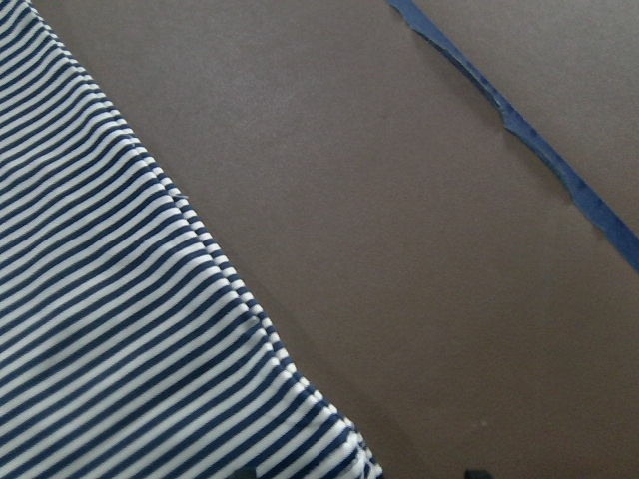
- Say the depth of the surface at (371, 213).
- Looking through the camera, the surface at (371, 213) is about 18.8 centimetres away.
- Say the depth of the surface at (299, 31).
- Looking through the camera, the surface at (299, 31) is about 22.0 centimetres away.
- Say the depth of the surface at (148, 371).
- Looking through the camera, the surface at (148, 371) is about 16.9 centimetres away.
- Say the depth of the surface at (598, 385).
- Looking through the camera, the surface at (598, 385) is about 16.3 centimetres away.
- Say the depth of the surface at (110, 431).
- Looking through the camera, the surface at (110, 431) is about 16.3 centimetres away.
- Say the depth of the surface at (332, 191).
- Looking through the camera, the surface at (332, 191) is about 19.2 centimetres away.
